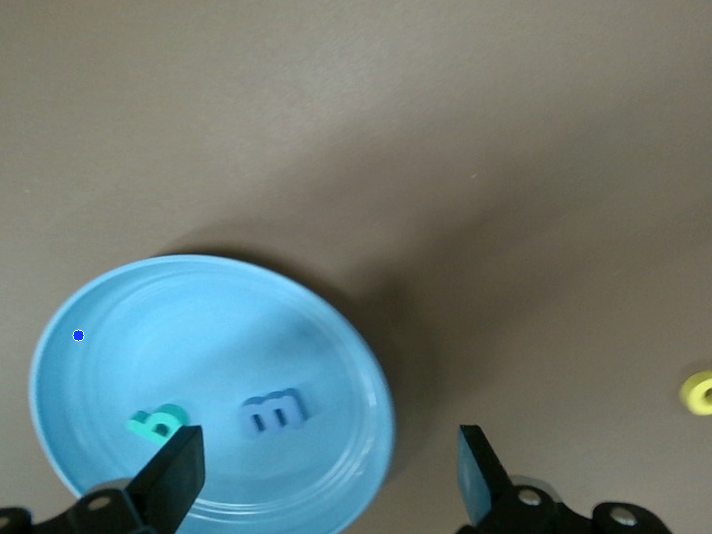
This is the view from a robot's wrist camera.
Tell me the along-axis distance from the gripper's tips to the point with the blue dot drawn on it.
Around 0.069 m to go.
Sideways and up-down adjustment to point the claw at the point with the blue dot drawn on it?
0.142 m left and 0.022 m up should do it.
